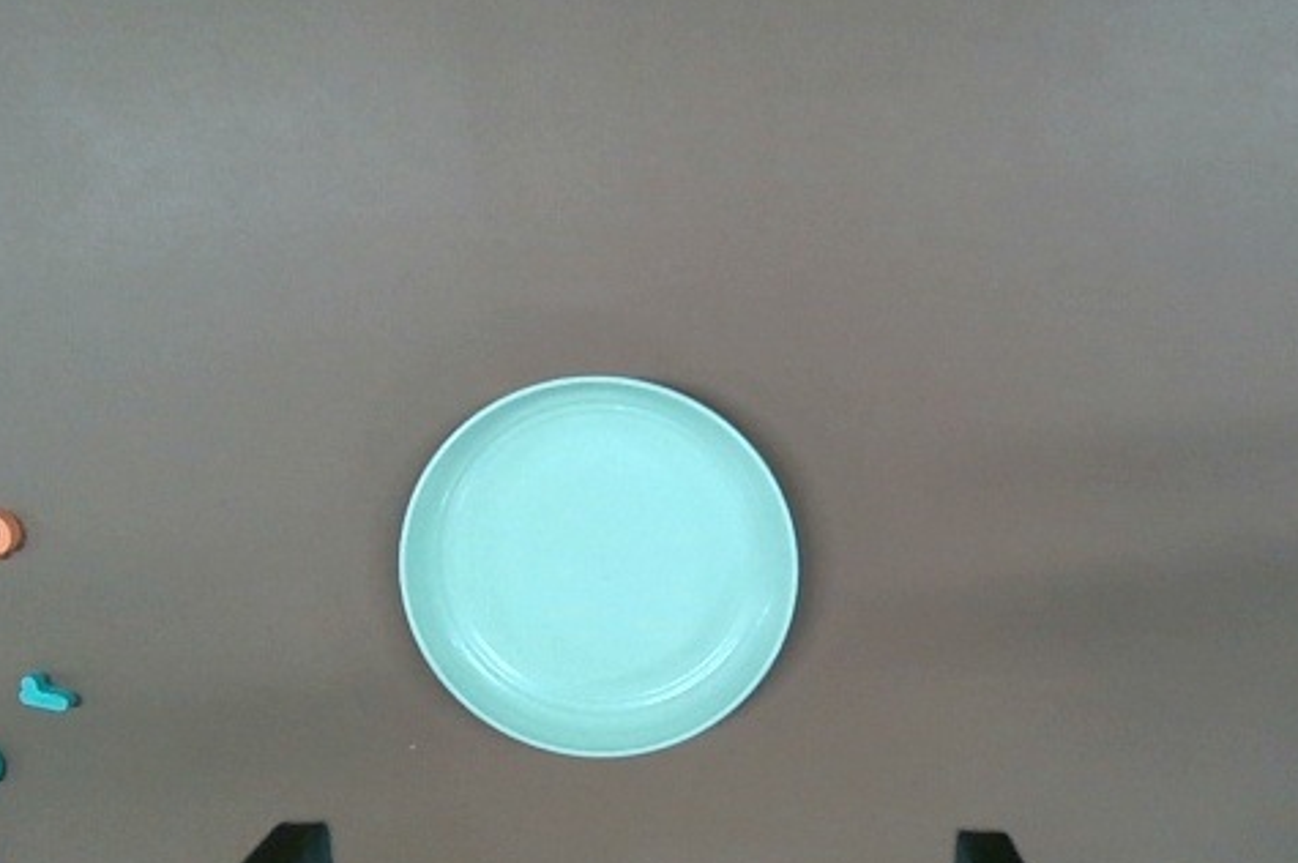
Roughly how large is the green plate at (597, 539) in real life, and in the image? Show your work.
True span: about 19.8 cm
Edge pixels: (400, 566), (796, 566)
Span in the image = 796 - 400 = 396 px
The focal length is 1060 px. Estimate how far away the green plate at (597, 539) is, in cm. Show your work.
Distance = focal length * true span / span in the image = 1060 * 19.8 / 396 = 53.0 cm
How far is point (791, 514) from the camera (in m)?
0.55
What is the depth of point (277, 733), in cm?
57.1
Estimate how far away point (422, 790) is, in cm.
57.8
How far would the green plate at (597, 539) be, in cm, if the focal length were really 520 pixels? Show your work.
Distance = focal length * true span / span in the image = 520 * 19.8 / 396 = 26.0 cm
